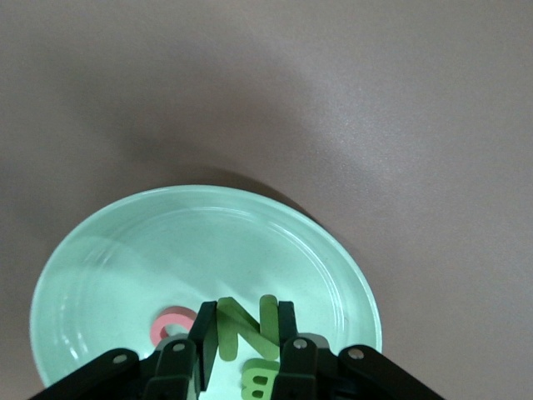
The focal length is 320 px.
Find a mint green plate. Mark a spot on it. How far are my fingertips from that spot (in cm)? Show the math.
Where the fingertips would meet: at (247, 318), depth ≈ 16.4 cm
Mint green plate: at (186, 246), depth ≈ 18.9 cm
Forward = object depth - fingertip depth = 18.9 - 16.4 = 2.5 cm
Right of the fingertips ≈ -3.7 cm
Down from the fingertips ≈ -3.3 cm
Straight-line distance = √(forward² + right² + down²) = √(2.5² + (-3.7)² + (-3.3)²) = 5.6 cm
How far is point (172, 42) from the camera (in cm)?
16.2
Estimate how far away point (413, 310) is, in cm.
20.1
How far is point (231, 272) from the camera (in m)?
0.193
